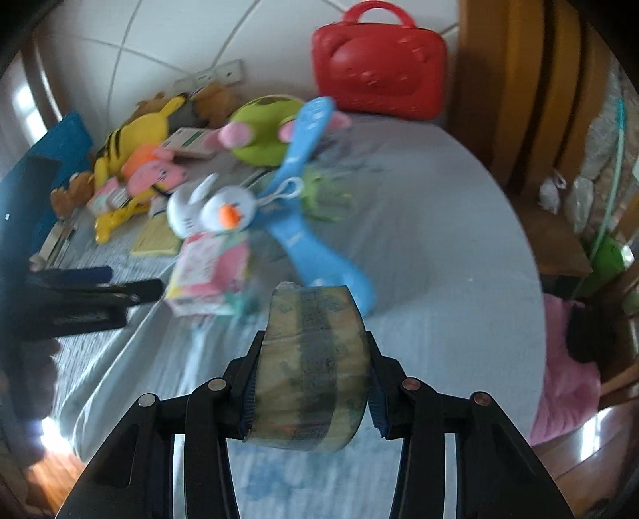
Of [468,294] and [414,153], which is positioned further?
[414,153]

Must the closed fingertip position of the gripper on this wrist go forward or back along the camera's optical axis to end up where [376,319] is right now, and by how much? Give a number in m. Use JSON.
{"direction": "forward", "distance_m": 0.092}

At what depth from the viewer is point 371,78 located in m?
0.383

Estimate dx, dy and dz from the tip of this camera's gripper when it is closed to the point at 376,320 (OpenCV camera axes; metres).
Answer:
(0.057, 0.008, 0.092)

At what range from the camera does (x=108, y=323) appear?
0.104m

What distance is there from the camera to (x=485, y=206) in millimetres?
288

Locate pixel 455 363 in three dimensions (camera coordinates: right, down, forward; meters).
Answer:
(0.127, 0.082, 0.187)

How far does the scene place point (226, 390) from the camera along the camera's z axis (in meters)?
0.072

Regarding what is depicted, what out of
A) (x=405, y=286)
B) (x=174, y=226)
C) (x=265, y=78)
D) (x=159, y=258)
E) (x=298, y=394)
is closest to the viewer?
(x=298, y=394)

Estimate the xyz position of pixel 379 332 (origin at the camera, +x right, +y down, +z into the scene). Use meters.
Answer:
(0.059, 0.054, 0.214)

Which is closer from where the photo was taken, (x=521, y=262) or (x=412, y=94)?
(x=521, y=262)

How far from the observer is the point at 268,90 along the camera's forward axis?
575 mm

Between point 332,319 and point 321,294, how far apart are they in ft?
0.070

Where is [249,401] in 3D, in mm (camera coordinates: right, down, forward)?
(-22, 44, 75)

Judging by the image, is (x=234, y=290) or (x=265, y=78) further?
(x=265, y=78)

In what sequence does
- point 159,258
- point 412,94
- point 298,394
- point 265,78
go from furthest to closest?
point 265,78, point 412,94, point 159,258, point 298,394

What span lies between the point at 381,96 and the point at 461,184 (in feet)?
0.904

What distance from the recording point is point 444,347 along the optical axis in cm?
19.7

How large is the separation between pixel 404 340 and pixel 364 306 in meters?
0.049

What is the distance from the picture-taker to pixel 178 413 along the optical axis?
2.49 inches

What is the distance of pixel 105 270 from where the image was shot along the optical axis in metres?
0.185

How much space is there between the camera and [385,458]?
5.95 inches

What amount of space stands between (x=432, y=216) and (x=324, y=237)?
0.144 meters

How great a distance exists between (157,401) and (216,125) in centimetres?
70.3

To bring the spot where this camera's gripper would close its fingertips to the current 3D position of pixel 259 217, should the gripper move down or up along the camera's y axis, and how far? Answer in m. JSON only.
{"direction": "up", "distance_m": 0.098}

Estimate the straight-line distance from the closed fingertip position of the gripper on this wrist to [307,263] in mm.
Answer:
112

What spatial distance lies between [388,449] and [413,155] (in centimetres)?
42.2
